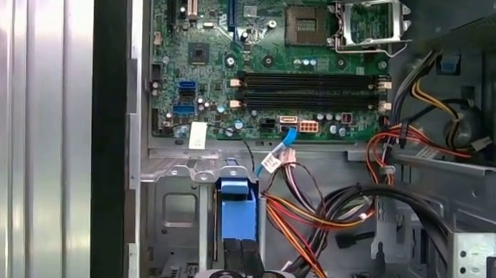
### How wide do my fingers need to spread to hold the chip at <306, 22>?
To fit around the chip at <306, 22>, the fingers should spread 4.0 centimeters.

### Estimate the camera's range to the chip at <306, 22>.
The distance from the camera to the chip at <306, 22> is 35.3 centimeters.

